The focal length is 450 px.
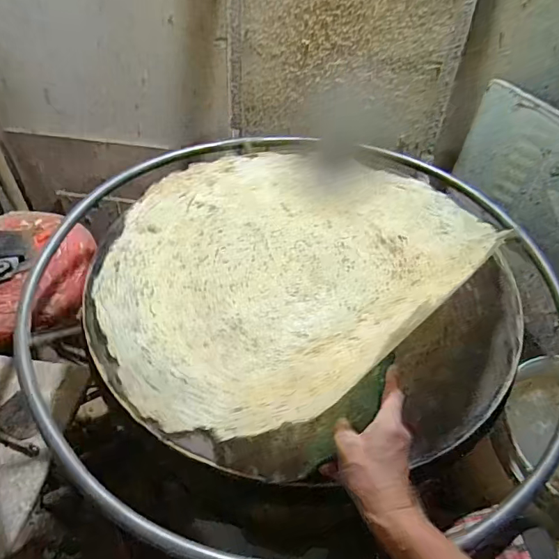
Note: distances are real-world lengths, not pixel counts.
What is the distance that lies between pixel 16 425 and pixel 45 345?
0.149 m

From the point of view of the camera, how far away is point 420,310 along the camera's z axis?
0.451 m

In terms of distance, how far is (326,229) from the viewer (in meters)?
0.746

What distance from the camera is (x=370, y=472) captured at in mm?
399

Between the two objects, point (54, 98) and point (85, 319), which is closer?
point (85, 319)

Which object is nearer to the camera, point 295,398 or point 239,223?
point 295,398

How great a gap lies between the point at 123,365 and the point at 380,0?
0.822 meters

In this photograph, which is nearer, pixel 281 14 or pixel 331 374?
pixel 331 374

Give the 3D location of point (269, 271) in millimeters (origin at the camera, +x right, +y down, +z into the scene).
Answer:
(-14, -10, 681)

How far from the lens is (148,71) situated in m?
1.067

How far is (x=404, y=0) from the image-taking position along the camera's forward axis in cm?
88.4

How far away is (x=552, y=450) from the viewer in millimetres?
533

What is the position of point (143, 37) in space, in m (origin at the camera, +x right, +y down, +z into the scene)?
(-0.297, -0.525, 1.023)

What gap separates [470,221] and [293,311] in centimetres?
35.8

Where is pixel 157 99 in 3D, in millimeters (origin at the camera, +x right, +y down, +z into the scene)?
(-289, -426, 1108)

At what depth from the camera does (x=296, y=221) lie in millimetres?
760

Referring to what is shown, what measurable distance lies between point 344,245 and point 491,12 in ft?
1.926

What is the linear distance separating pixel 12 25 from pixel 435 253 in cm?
105.2

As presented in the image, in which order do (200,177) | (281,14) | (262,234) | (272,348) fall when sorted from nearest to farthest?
(272,348) < (262,234) < (200,177) < (281,14)

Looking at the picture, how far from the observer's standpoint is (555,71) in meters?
0.931

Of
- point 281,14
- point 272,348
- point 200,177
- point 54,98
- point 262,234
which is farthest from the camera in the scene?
point 54,98

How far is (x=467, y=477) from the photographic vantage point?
2.249ft

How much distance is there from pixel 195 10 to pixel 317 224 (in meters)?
0.547
